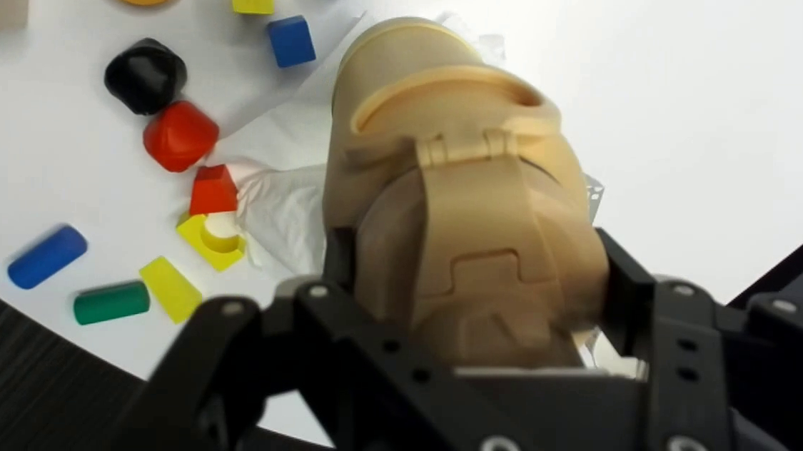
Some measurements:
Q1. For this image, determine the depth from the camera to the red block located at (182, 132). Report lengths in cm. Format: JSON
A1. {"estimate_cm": 43.1}

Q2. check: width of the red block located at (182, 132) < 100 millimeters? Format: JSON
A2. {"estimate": true}

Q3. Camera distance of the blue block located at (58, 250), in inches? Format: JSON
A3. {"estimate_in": 18.6}

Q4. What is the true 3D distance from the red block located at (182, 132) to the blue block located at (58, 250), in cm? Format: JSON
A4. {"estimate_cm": 16.7}

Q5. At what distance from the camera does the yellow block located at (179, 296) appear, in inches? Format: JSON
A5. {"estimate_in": 20.2}

